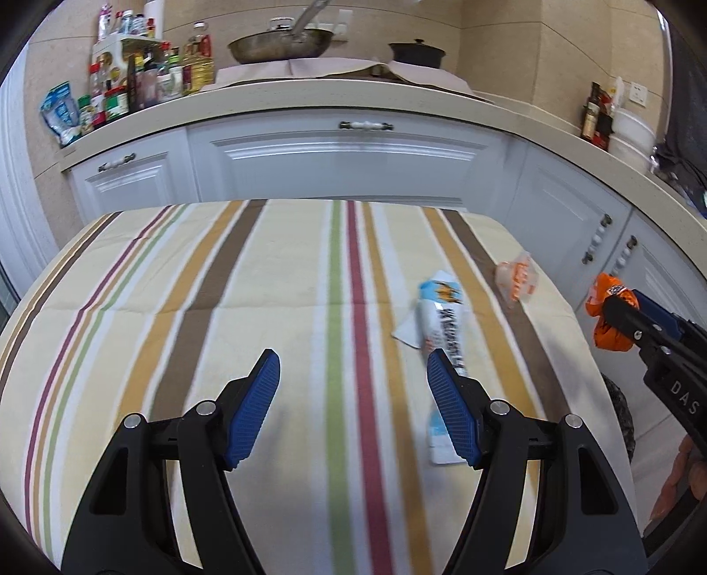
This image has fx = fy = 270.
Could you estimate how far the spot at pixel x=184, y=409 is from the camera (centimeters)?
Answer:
The depth is 14.4 centimeters.
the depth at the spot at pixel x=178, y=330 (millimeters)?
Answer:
It's about 192 millimeters away.
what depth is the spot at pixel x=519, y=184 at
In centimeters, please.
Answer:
Its depth is about 60.2 centimeters.
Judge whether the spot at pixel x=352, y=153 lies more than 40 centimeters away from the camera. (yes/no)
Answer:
yes
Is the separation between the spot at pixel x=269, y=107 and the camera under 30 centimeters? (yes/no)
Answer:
no
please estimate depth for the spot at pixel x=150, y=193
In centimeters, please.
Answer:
The depth is 48.4 centimeters.
